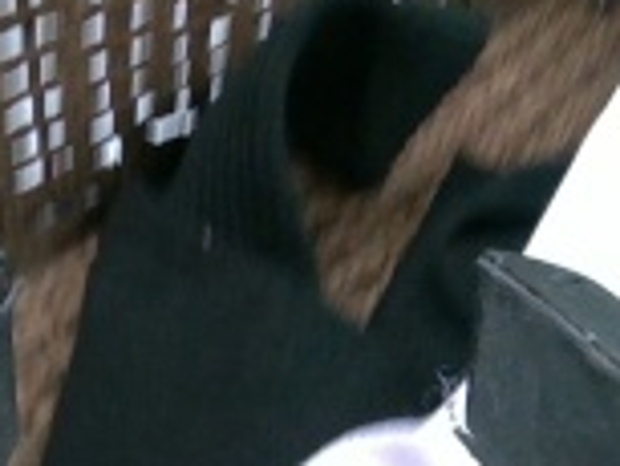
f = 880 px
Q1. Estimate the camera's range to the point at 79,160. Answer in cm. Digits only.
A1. 22.7

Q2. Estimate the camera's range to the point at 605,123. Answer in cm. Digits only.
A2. 19.3

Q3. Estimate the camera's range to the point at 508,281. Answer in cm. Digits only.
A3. 10.0

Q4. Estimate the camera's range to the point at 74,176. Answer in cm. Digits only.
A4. 23.1

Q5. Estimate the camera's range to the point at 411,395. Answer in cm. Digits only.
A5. 17.4

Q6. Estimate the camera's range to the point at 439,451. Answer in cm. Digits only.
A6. 15.3

